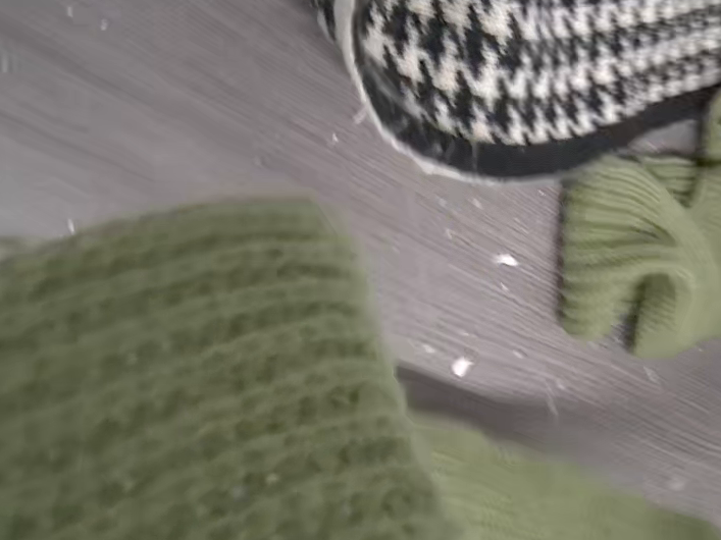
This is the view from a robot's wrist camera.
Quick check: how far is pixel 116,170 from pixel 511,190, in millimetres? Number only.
194
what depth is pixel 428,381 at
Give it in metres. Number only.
0.36
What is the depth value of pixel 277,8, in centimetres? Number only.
30
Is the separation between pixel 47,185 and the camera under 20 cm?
no
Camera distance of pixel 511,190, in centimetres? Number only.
37
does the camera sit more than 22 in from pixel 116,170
no
